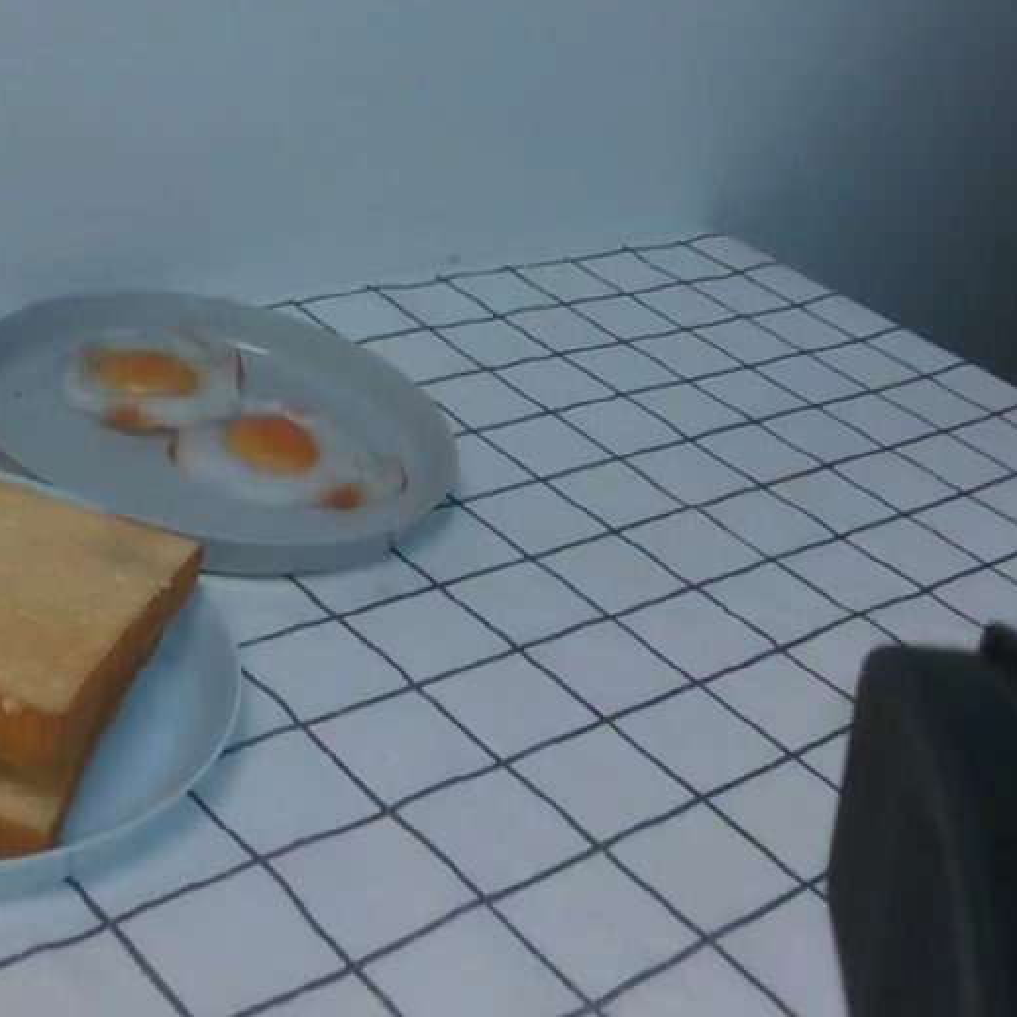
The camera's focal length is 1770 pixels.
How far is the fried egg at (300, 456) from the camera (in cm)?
70.6
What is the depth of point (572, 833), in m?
0.52
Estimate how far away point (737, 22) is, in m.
0.96
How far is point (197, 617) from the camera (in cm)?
54.4
